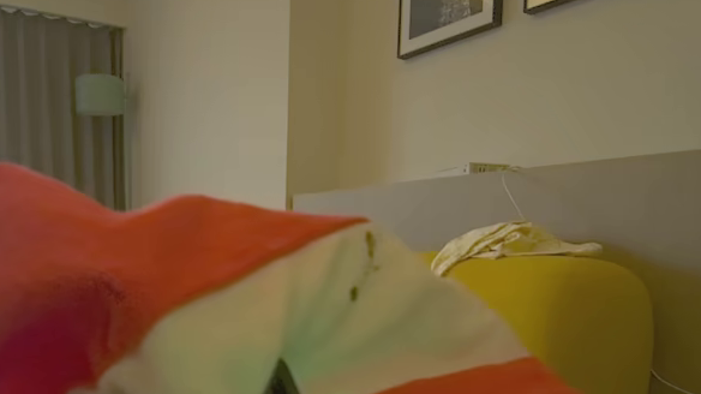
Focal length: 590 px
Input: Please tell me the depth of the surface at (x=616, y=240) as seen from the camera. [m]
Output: Depth: 1.28m.
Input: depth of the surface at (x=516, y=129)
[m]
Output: Roughly 1.86m.
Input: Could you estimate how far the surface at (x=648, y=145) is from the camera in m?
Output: The surface at (x=648, y=145) sits about 1.57m away.
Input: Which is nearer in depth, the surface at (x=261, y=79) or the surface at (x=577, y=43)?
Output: The nearer one is the surface at (x=577, y=43).
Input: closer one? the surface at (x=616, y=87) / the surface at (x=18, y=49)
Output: The surface at (x=616, y=87), it seems.
